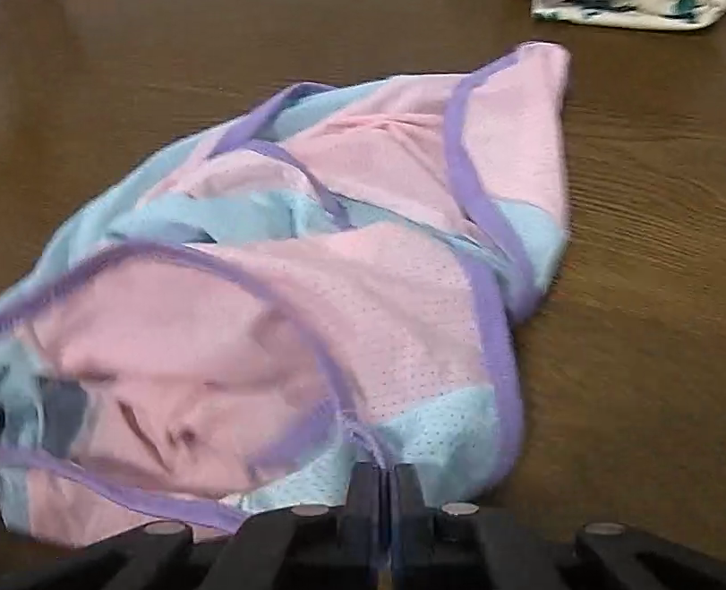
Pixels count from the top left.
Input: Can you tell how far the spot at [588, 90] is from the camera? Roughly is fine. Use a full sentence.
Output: The spot at [588, 90] appears at a camera distance of 34 cm.
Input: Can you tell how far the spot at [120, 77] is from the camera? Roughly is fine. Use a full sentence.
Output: The spot at [120, 77] appears at a camera distance of 44 cm.
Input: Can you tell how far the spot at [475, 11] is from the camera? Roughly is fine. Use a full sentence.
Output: The spot at [475, 11] appears at a camera distance of 41 cm.
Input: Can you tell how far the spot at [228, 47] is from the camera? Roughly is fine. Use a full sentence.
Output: The spot at [228, 47] appears at a camera distance of 44 cm.
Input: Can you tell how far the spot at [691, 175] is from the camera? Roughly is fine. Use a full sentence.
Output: The spot at [691, 175] appears at a camera distance of 29 cm.
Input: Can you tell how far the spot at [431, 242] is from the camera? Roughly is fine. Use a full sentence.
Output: The spot at [431, 242] appears at a camera distance of 24 cm.
